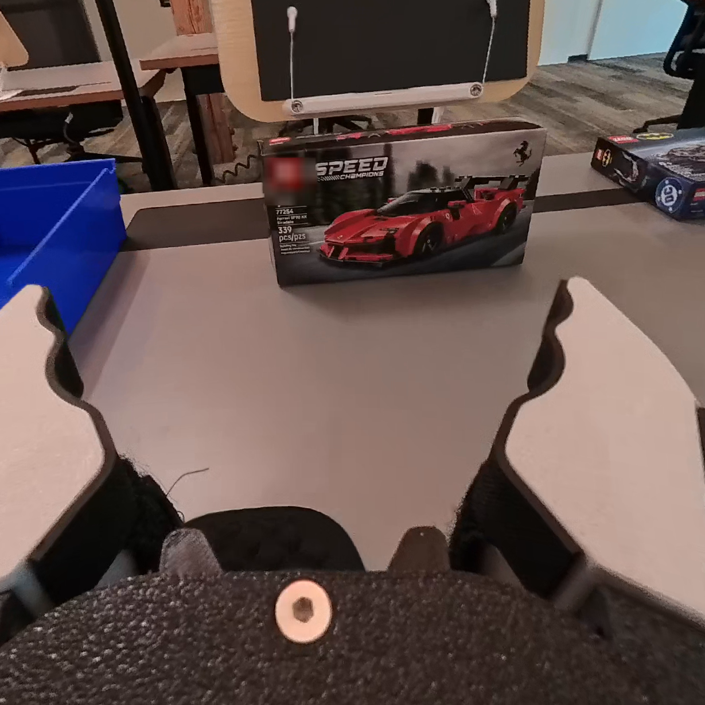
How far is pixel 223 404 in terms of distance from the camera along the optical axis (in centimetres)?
36.5

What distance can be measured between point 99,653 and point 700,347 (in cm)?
47.6

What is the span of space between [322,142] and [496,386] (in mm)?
261

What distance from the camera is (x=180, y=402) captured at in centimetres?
36.6

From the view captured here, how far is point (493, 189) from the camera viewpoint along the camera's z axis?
0.444 metres

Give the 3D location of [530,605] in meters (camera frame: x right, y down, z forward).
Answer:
(0.019, 0.026, 0.057)

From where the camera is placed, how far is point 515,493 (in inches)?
2.86

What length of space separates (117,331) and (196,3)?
2494 mm

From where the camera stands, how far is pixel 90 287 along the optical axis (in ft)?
1.533

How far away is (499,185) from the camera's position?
0.443 metres

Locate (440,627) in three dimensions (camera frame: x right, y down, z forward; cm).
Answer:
(0.9, 2.8, 5.4)

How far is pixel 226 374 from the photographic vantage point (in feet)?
1.275

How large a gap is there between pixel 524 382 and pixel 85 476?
0.358 meters

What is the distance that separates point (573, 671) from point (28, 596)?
6.2 centimetres

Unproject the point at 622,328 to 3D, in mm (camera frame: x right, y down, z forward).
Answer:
(55, -6, 103)

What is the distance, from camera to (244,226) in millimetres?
589

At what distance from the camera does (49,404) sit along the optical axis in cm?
7.8
